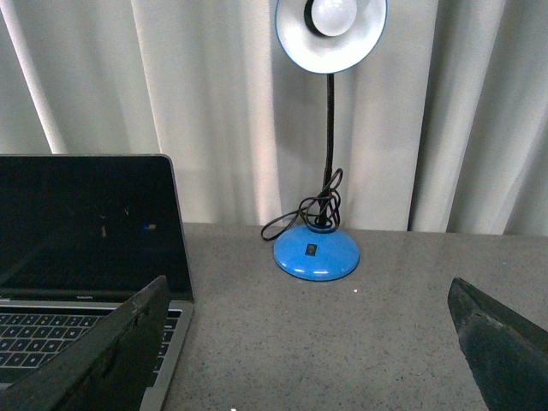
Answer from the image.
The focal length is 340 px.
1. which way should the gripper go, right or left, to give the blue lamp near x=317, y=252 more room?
Left.
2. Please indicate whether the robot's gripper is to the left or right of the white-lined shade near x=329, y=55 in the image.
Left.
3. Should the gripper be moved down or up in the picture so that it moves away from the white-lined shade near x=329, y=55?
Down.
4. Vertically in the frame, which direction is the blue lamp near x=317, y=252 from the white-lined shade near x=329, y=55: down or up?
Down.
